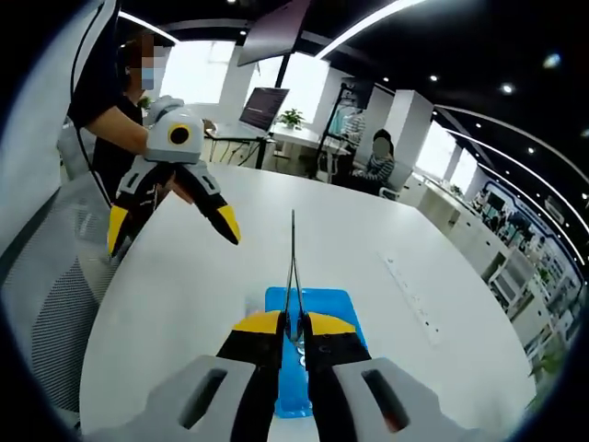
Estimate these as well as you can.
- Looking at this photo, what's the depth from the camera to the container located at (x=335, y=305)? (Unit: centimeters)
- around 27.7cm
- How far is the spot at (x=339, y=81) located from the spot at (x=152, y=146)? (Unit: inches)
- around 183.0in
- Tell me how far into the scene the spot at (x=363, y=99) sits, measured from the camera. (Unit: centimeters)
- around 146.2cm
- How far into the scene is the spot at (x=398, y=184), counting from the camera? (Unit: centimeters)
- around 217.4cm
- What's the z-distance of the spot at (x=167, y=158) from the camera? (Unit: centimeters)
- around 19.3cm
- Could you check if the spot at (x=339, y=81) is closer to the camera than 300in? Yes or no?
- yes
